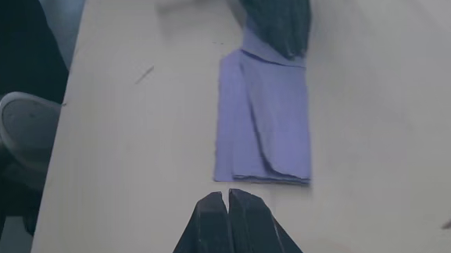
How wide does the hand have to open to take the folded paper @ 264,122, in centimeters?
4.4 cm
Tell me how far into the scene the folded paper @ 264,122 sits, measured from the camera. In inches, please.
5.7 in
